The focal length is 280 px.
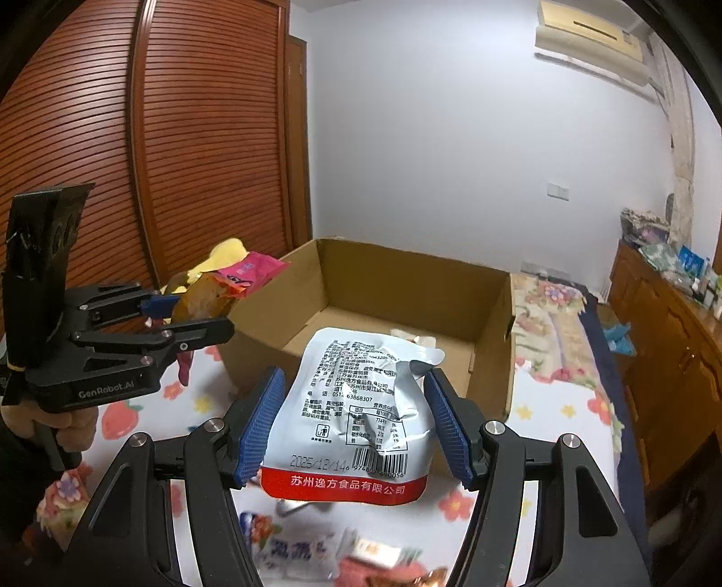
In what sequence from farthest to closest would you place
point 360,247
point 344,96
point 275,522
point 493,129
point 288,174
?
point 344,96, point 493,129, point 288,174, point 360,247, point 275,522

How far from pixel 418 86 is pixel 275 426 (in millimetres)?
2127

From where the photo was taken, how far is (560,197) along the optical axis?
1.42 meters

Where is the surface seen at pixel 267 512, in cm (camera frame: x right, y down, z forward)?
(-8.1, 20.1, 19.5)

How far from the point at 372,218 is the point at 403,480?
2218 mm

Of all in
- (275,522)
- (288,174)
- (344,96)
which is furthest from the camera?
(344,96)

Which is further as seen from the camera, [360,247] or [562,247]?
[562,247]

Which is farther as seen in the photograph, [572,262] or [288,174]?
[572,262]

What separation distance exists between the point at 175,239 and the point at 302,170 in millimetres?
1547

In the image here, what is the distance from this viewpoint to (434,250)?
6.807 feet

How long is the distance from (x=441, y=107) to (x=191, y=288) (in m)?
2.00

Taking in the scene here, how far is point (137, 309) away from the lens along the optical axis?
0.16m

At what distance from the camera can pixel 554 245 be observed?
159.9 centimetres

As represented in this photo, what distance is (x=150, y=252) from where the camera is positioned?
2.293ft

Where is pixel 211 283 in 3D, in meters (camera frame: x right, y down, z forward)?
(-0.094, -0.010, 0.168)

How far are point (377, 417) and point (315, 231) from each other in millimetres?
2504

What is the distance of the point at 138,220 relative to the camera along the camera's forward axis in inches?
25.88

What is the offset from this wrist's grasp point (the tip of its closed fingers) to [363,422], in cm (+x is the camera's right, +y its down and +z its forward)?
(0.3, 0.9, -3.4)

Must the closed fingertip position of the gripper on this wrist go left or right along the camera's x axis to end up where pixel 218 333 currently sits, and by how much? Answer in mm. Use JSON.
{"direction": "left", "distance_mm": 88}

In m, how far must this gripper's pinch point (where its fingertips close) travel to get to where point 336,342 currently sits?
0.02

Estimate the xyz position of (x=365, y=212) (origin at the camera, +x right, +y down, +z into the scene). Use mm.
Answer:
(95, -702, 2180)

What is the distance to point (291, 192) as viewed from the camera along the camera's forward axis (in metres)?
1.25

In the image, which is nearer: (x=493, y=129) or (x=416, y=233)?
(x=493, y=129)

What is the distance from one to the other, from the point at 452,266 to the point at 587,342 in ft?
2.86

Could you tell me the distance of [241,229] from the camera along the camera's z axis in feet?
3.43

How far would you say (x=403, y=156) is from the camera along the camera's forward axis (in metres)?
1.81

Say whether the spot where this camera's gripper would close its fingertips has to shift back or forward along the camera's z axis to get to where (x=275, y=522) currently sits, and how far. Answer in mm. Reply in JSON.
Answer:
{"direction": "forward", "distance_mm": 57}
